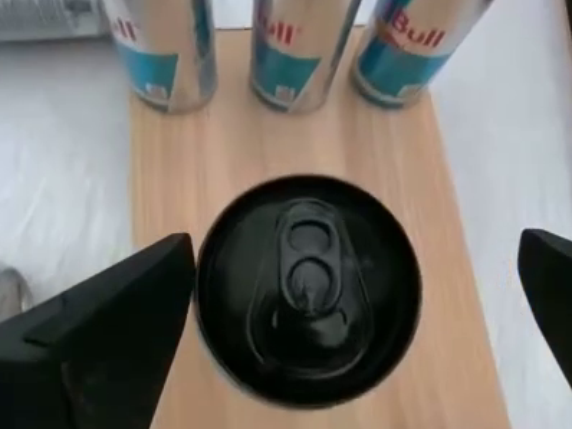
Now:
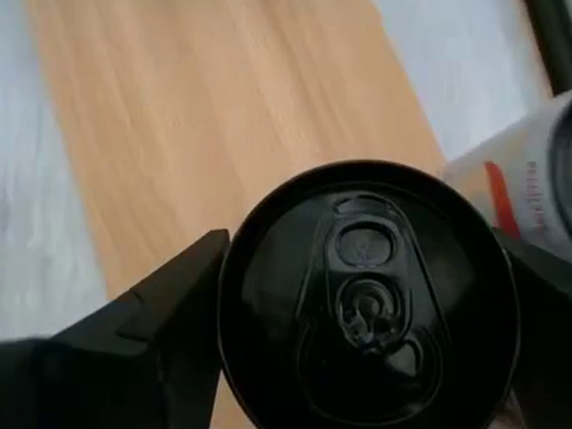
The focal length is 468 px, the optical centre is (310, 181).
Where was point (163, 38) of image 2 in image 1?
hidden
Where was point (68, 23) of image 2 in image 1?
[166, 187]
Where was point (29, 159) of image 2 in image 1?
hidden
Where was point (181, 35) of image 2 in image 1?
hidden
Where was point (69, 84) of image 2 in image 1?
hidden
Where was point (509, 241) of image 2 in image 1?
on the gripper
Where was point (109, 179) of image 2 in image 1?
hidden
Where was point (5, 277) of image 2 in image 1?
hidden
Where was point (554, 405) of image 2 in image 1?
on the gripper
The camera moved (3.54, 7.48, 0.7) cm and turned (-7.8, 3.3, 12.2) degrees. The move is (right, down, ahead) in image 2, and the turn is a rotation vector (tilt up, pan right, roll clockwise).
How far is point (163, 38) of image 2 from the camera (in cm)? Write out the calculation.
Same point in image 1: hidden, so can't triangulate
Estimated depth ≈ 26.8 cm
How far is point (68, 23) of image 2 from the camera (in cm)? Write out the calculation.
Same point in image 1: (166, 187)
Lens distortion: small
With the camera's turn undone = (166, 187) rotated by (7.8, -3.3, -12.2) degrees = (133, 157)
Parallax in y = 157 − 23 = 134 px
Pixels from centre = 157 − 181 = -24 px
Depth = (focal length × move down − pixels from centre × move ahead) ÷ parallax = (468 × 7.48 − (-24) × 0.7) ÷ 134 = (3500.64 − (-16.8)) ÷ 134 = 3517.44 ÷ 134 = 26.2 cm
